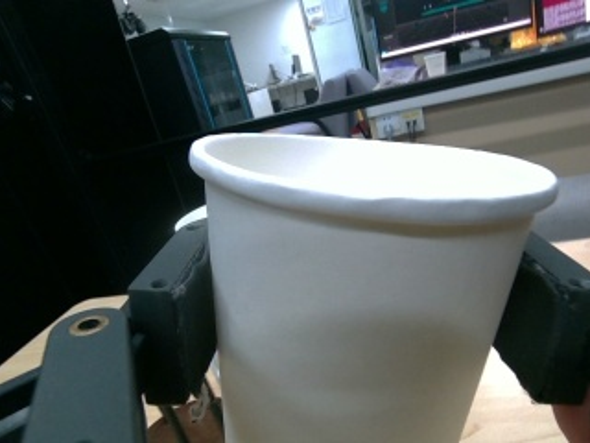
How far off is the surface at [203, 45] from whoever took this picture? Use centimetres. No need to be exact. 165 centimetres
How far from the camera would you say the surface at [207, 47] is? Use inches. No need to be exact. 66 inches
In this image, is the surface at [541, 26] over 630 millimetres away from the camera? Yes
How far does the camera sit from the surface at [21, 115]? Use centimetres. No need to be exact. 127 centimetres
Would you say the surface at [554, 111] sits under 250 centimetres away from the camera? Yes
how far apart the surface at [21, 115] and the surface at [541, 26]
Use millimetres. 1891 millimetres
